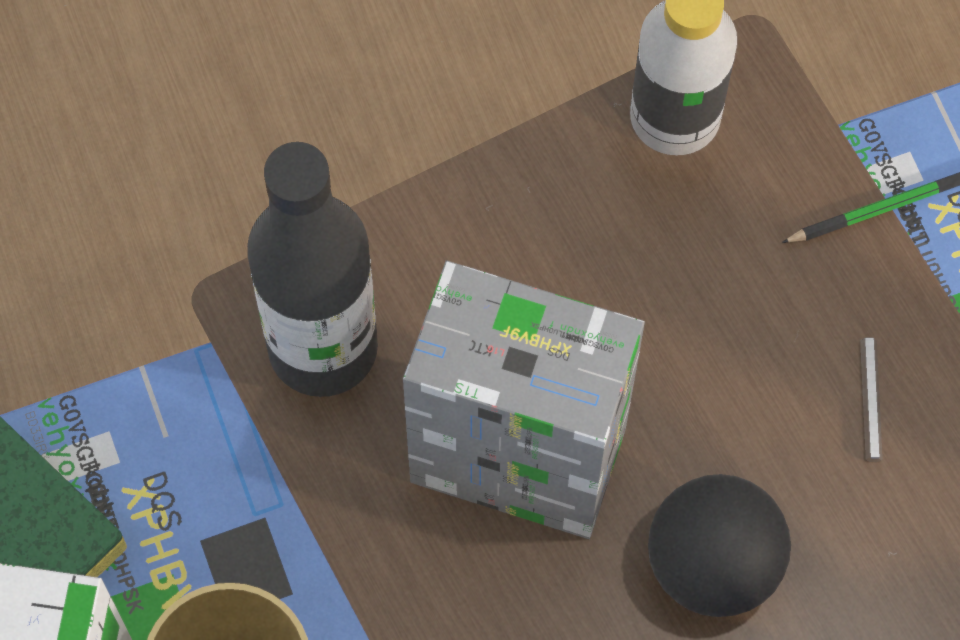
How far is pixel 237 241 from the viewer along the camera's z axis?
2.437 meters

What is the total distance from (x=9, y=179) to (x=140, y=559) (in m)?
1.142

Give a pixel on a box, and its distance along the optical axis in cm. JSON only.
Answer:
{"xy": [519, 398], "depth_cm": 123.3}

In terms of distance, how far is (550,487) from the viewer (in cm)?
131.9

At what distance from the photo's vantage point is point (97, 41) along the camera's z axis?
2.510 meters

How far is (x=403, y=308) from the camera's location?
1.428m

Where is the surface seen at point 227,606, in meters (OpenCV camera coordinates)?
(-0.124, 0.141, 1.286)

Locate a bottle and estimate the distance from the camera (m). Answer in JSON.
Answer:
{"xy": [682, 74], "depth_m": 1.371}

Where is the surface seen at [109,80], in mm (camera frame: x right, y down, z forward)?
(-353, -228, 2495)

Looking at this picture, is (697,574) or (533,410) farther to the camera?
(697,574)

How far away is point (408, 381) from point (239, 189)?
124.2cm

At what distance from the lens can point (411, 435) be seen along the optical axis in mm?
1315

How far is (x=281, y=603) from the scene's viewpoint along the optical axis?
1.253 meters

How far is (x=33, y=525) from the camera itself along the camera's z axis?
135.8cm

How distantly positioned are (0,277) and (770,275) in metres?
1.157

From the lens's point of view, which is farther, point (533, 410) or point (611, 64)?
point (611, 64)

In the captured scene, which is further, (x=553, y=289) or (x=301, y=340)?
(x=553, y=289)

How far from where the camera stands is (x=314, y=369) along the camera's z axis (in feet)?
4.490

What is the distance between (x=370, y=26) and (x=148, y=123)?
0.233 meters
